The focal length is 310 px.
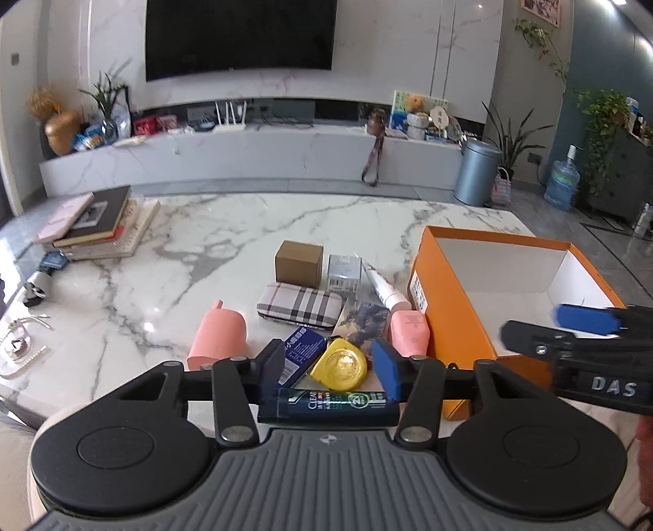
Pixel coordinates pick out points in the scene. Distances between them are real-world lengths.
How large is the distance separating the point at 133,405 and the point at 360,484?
0.058 metres

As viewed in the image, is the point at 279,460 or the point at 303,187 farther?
the point at 303,187

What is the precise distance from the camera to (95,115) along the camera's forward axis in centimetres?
150.8

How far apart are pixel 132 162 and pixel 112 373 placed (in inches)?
73.78

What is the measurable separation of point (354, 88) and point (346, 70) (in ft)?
0.438

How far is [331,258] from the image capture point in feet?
1.396

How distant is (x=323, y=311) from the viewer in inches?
14.81

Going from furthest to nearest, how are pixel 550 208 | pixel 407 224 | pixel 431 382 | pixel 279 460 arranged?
pixel 550 208, pixel 407 224, pixel 431 382, pixel 279 460

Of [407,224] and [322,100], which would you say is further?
[322,100]

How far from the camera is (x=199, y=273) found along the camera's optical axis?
0.449m

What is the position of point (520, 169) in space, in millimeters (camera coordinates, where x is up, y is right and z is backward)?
(877, 1645, -2111)

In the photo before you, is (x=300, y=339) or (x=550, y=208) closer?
(x=300, y=339)

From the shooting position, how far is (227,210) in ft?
2.016

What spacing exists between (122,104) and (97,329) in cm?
204.6

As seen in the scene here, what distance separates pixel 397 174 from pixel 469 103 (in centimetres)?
81.1

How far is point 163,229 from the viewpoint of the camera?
1.783 ft

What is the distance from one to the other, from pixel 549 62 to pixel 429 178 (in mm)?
1558

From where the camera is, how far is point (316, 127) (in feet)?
5.813

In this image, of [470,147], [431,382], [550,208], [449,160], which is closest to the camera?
[431,382]

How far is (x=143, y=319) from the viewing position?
0.363 meters

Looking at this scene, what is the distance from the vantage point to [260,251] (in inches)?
19.87

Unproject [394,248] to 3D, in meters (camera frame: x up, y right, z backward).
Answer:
(0.045, 0.120, -0.544)

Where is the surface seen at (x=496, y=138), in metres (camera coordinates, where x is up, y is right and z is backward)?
(1.018, 1.285, -1.898)
